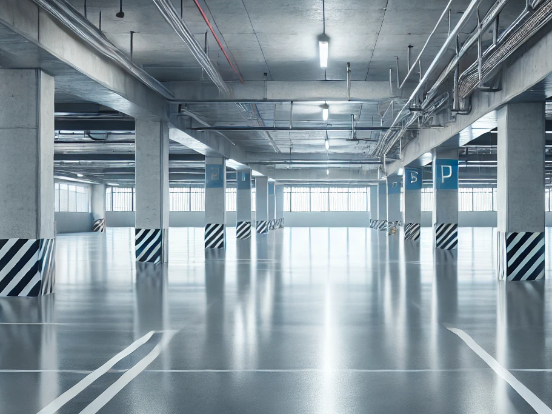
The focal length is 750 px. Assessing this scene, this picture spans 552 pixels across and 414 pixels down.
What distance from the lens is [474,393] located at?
22.9 ft

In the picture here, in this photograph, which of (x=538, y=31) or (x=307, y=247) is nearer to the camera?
(x=538, y=31)

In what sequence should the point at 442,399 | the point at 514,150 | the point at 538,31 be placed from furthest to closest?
1. the point at 514,150
2. the point at 538,31
3. the point at 442,399

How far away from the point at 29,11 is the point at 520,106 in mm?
11606

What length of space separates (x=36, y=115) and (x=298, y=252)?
1782 cm

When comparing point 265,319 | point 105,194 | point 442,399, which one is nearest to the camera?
point 442,399

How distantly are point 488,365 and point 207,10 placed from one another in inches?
359

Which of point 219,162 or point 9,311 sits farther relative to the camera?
point 219,162

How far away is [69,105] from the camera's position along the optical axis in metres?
23.8

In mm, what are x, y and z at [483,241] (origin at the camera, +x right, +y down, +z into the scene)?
(12441, 2068, 44839)

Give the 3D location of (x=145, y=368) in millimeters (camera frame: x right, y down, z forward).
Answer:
(-1420, 1756, 8146)

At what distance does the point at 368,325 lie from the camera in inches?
436

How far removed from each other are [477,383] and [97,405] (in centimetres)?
364

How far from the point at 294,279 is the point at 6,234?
23.2 ft

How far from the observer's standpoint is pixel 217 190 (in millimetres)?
37017

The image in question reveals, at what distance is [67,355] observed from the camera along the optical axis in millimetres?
8925

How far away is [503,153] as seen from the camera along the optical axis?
18.9 m

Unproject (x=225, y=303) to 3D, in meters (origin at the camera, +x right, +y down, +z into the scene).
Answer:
(-0.92, 1.77, 13.72)

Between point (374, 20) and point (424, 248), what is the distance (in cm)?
2089

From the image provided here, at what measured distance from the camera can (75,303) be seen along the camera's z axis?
14.1m

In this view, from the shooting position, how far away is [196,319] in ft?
38.9

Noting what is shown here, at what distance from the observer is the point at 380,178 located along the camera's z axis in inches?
2501

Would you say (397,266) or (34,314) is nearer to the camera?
(34,314)
